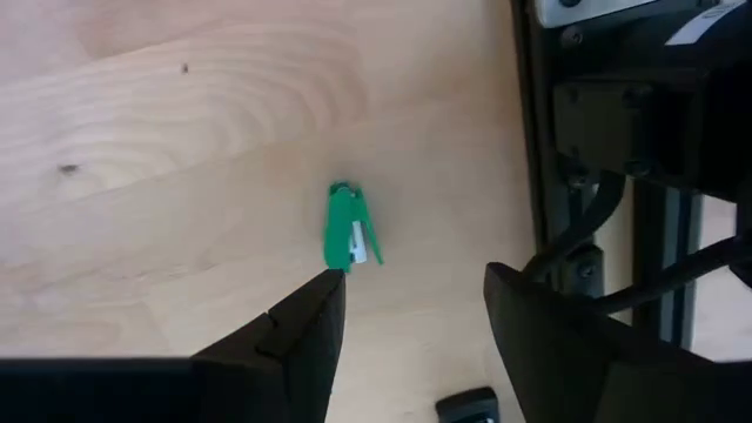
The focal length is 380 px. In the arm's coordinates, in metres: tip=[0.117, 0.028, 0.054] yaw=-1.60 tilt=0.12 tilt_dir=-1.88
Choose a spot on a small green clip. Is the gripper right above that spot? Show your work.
Small green clip: pixel (350, 226)
Spot straight below the gripper: (385, 201)
Error right in the picture ≈ -0.016 m
Error up in the picture ≈ -0.008 m
Picture right, in the arm's axes = (cos(yaw), sin(yaw)) = (cos(-1.60), sin(-1.60)) = (-0.029, -1.000)
Picture up, in the arm's axes = (-sin(yaw), cos(yaw)) = (1.000, -0.029)
Move = error right * picture right + error up * picture up = -0.016 * (-0.029, -1.000) + (-0.008) * (1.000, -0.029) = (-0.008, 0.016) m
New position = tip + move = (0.117, 0.028) + (-0.008, 0.016) = (0.109, 0.044) m
Distance to move = sqrt((-0.008)^2 + 0.016^2) = 0.018 m
Lined up (within 0.02 m)? 0.018 < 0.02, so yes
